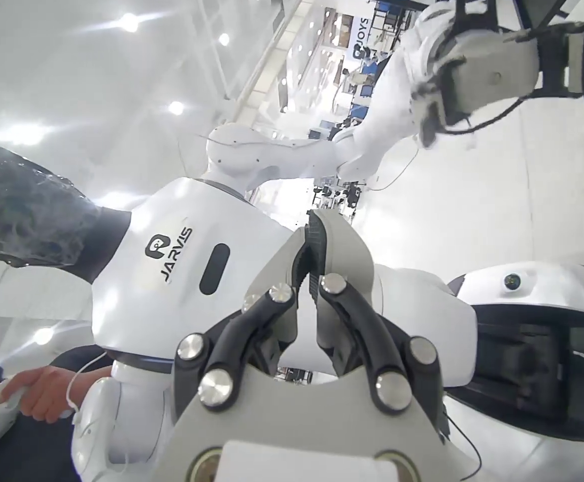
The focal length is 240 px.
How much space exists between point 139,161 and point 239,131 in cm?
376.4

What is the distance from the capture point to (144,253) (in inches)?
13.35

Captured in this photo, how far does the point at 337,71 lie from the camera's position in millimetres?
5969

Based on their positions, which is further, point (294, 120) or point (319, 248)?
point (294, 120)

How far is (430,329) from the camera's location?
1.247 feet

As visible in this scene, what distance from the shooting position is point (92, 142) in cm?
274.9

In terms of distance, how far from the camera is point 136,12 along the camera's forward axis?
8.421ft

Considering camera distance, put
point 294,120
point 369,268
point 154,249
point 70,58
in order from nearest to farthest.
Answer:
point 369,268, point 154,249, point 70,58, point 294,120

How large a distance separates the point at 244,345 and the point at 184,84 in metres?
4.710

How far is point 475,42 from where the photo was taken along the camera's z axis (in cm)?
15.4

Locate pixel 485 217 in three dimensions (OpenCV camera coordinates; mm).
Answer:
(1086, -130, 1261)

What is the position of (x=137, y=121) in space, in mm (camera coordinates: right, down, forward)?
(-2193, -1695, 3174)

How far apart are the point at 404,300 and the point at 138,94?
4.107 m

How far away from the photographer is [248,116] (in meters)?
5.095

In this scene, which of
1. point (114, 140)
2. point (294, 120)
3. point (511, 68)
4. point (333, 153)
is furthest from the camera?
point (294, 120)

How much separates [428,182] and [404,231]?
51.7 centimetres

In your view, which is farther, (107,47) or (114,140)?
(114,140)

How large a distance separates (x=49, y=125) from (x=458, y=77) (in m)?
3.626

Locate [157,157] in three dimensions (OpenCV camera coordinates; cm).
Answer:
(-214.4, -134.1, 367.4)

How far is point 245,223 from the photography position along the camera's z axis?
387 millimetres

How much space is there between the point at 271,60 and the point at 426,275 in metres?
6.403

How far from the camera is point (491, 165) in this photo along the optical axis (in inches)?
50.47

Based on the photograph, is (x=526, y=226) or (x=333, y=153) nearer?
(x=333, y=153)
